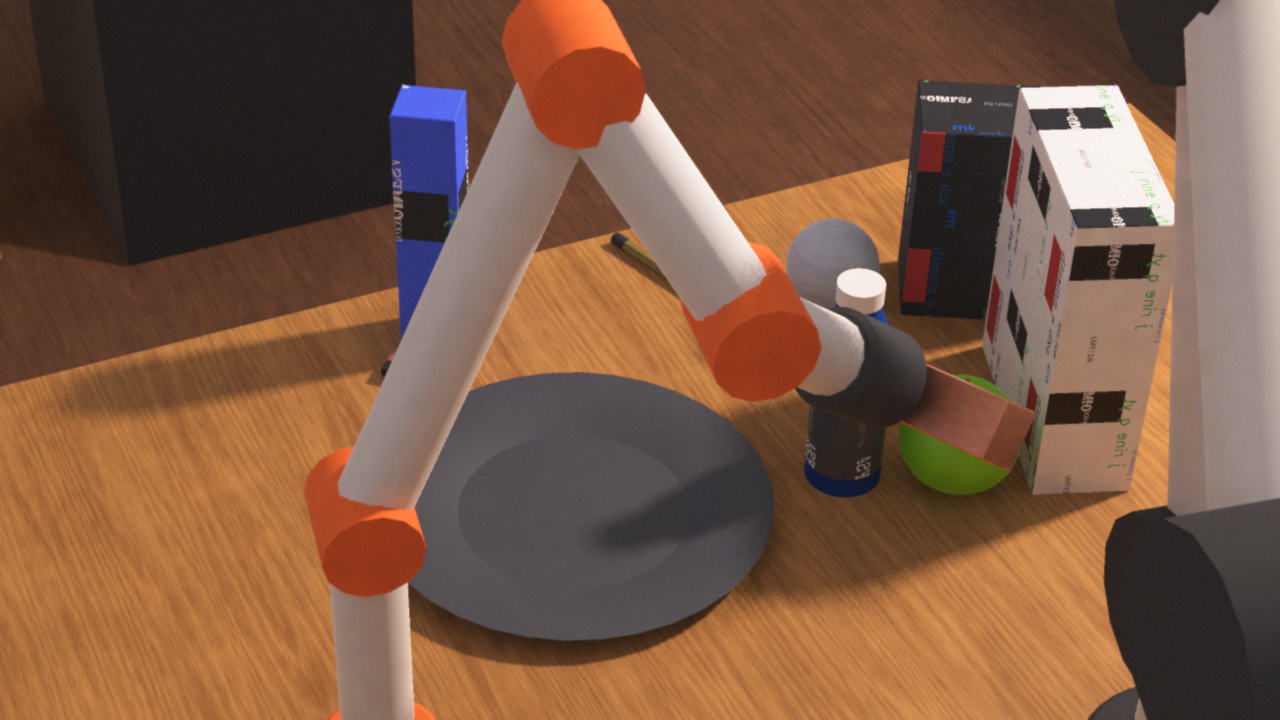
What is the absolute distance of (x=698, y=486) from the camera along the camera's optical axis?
1498 mm

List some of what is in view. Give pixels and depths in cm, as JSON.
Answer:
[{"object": "plate", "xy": [589, 508], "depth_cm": 148.3}]

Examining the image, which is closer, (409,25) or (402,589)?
(402,589)

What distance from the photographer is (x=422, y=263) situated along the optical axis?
156.8cm

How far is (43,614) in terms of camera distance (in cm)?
140.2

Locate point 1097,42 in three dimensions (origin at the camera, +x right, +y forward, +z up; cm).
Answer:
(72.1, 365.2, 50.1)

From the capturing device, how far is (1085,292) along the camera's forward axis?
140.9cm

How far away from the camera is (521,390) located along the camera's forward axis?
156.2cm

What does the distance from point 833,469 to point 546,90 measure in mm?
532

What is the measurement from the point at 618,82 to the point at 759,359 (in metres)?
0.148

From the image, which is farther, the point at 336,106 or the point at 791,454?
the point at 336,106

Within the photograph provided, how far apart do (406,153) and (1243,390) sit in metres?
0.751

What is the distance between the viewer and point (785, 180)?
332.3 centimetres

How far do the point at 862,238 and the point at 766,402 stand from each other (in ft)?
0.470

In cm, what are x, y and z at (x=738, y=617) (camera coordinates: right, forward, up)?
(6.0, 141.4, -15.7)

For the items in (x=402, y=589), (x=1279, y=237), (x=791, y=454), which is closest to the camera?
(x=1279, y=237)

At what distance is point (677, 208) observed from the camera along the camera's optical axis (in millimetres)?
1059

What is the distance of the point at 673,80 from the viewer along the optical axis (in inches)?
139.05
